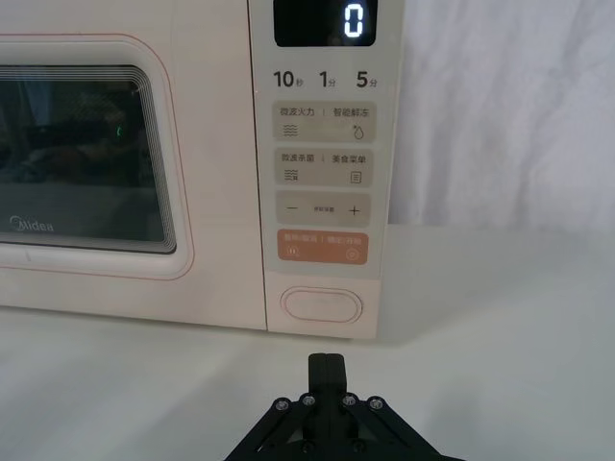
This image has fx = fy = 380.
**Question:** Kindly provide the distance between the control panel at column 322, row 182 and the orange key at column 322, row 247.
**Answer:** 4.3 cm

**Question:** Please estimate the real-world length of the orange key, taking its longest visible dimension.
**Answer:** 5.9 cm

**Question:** Which is nearer to the camera, would you say: the button or the control panel?
**Answer:** The control panel

